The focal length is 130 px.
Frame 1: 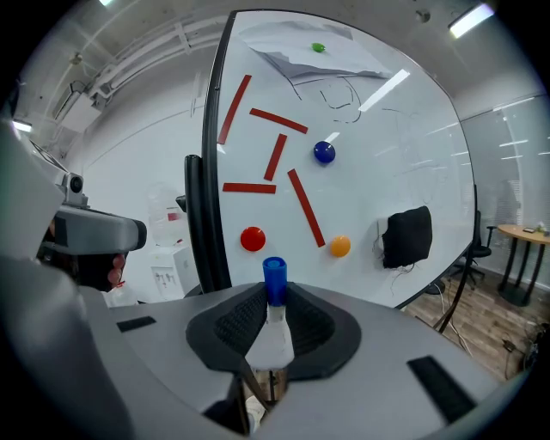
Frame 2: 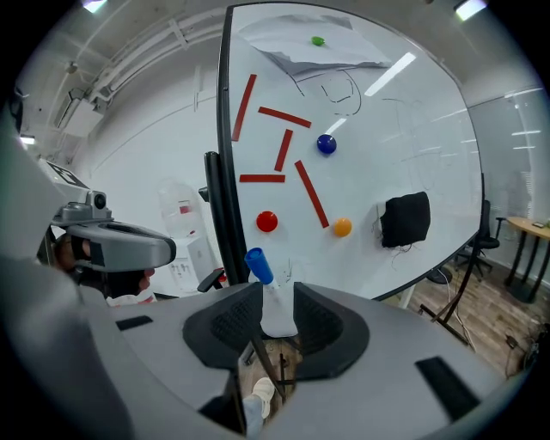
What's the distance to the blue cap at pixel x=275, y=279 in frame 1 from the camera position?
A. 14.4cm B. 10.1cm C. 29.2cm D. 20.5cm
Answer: B.
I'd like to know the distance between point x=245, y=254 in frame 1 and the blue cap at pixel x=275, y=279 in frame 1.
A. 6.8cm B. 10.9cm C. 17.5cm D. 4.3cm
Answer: A.
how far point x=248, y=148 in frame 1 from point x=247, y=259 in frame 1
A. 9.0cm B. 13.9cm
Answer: B.
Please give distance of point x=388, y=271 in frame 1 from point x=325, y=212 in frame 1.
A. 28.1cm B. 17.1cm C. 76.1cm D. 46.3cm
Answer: B.
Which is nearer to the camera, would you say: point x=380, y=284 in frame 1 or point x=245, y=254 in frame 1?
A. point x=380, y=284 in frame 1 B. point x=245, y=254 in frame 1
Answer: B.
